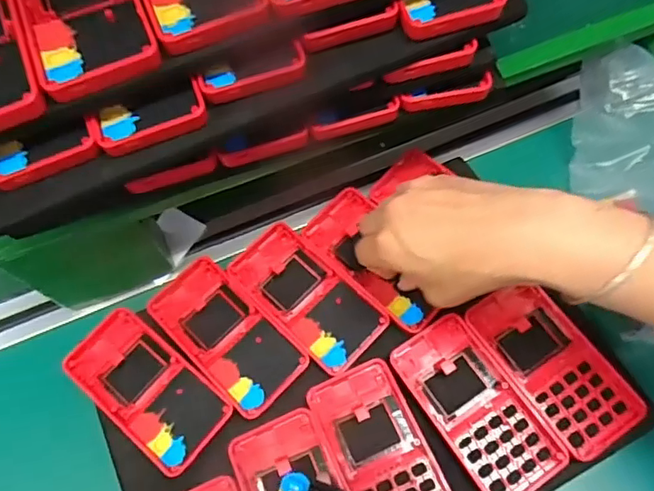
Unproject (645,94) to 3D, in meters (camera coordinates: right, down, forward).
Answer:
(0.237, -0.112, 0.401)

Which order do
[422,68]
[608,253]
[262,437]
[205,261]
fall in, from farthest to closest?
[205,261]
[262,437]
[422,68]
[608,253]

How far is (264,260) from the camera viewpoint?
0.44 m

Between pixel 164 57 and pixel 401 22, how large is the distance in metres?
0.14

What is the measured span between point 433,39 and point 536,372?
0.783 feet

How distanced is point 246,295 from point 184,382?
0.08 meters

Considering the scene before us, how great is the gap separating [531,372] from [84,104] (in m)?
0.34

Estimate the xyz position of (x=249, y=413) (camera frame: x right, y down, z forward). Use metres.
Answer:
(-0.055, 0.117, 0.378)

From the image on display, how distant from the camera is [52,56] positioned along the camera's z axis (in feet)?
0.94

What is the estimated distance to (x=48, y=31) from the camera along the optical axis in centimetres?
29.4

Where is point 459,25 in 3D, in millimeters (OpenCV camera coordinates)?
(80, -132, 325)

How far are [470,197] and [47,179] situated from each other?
243 millimetres

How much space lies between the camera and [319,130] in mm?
353

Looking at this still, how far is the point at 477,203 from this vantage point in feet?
1.05

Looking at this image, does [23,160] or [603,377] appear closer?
[23,160]

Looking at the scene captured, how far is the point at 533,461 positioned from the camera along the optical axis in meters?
0.36

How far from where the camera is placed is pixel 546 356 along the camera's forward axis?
391mm

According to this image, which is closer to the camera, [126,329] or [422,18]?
[422,18]

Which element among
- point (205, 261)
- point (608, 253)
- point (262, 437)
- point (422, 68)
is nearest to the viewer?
point (608, 253)

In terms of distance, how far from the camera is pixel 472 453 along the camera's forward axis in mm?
364

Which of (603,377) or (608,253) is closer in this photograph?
(608,253)

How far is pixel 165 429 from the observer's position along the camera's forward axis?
1.245 ft

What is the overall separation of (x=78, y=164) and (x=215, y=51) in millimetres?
100
